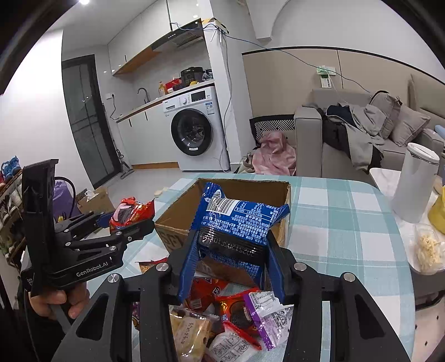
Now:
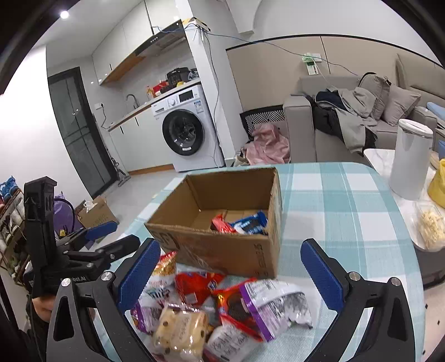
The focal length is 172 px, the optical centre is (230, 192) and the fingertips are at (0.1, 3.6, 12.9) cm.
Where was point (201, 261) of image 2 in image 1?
[205, 267]
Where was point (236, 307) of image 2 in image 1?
[238, 314]
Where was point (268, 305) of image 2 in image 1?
[271, 316]
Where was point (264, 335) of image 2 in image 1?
[266, 344]
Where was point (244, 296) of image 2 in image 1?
[248, 306]
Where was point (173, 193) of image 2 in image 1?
[184, 194]
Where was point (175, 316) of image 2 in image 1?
[179, 320]
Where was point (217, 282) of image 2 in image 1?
[221, 289]
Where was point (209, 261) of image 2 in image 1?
[214, 267]
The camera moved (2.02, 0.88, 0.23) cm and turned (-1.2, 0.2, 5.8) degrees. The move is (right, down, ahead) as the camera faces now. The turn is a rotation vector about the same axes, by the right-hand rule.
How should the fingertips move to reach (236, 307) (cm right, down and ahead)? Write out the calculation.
In image 1: (238, 314)
Lens distortion: too large to triangulate
Depth by eye ≈ 19.8 cm
Right of the camera ≈ 0.9 cm
Down from the camera ≈ 15.8 cm
From the fingertips = (right, down, depth) - fingertips = (0.9, 15.8, 19.8) - (0.1, 3.6, 12.9) = (0.8, 12.2, 6.9) cm
Between the fingers? no
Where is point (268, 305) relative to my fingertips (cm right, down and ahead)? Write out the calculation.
In image 1: (271, 316)
Lens distortion: too large to triangulate
Depth by eye ≈ 16.3 cm
Right of the camera ≈ 4.4 cm
Down from the camera ≈ 13.0 cm
From the fingertips = (right, down, depth) - fingertips = (4.4, 13.0, 16.3) - (0.1, 3.6, 12.9) = (4.3, 9.4, 3.4) cm
Between the fingers? no
